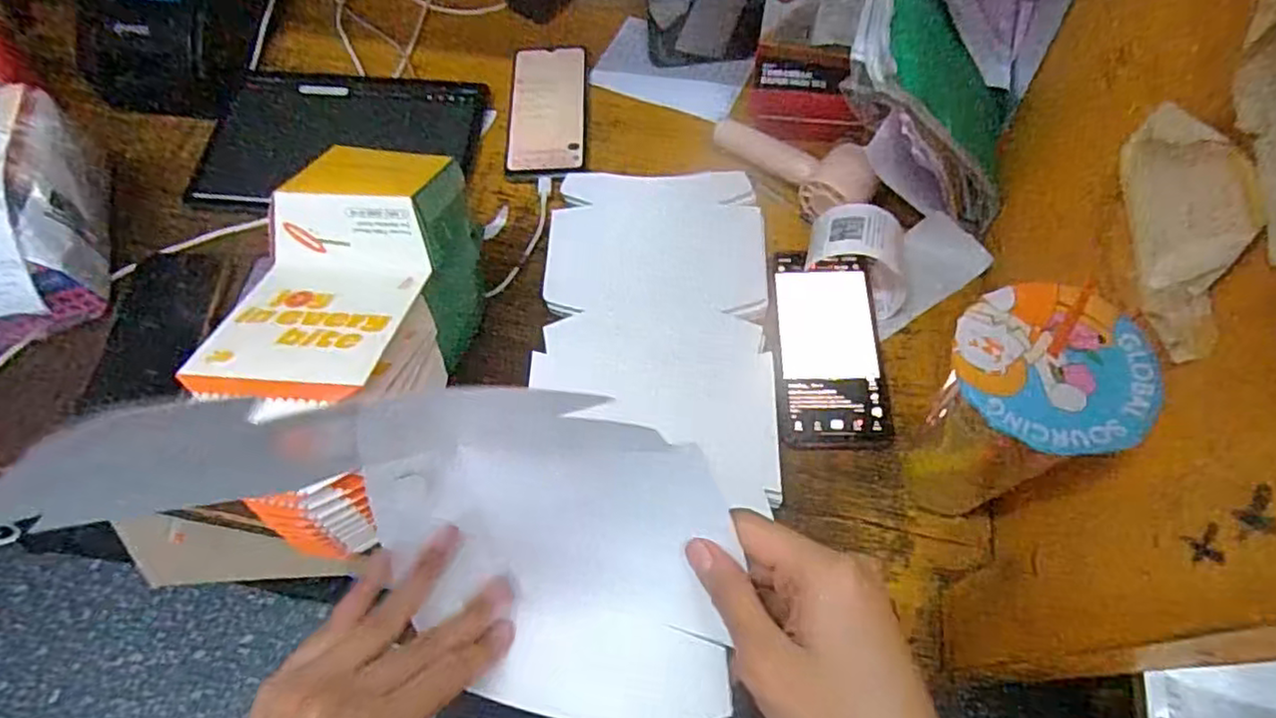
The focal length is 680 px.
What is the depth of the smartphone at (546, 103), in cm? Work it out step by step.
Edge pixels: (548, 49), (544, 174)
Physical size across the line of sight ~ 11.9 cm
Apparent size = sqrt((548 - 544)**2 + (174 - 49)**2) = 125 px
Depth = focal length * physical size / apparent size = 680 * 11.9 / 125 = 64.7 cm
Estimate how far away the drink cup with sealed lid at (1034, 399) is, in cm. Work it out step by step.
Edge pixels: (934, 403), (1163, 403)
Physical size across the line of sight ~ 13.4 cm
Apparent size = 1163 - 934 = 229 px
Depth = focal length * physical size / apparent size = 680 * 13.4 / 229 = 39.8 cm
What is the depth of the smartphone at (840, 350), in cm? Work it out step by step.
Edge pixels: (828, 259), (837, 448)
Physical size across the line of sight ~ 14.5 cm
Apparent size = sqrt((837 - 828)**2 + (448 - 259)**2) = 189 px
Depth = focal length * physical size / apparent size = 680 * 14.5 / 189 = 52.2 cm
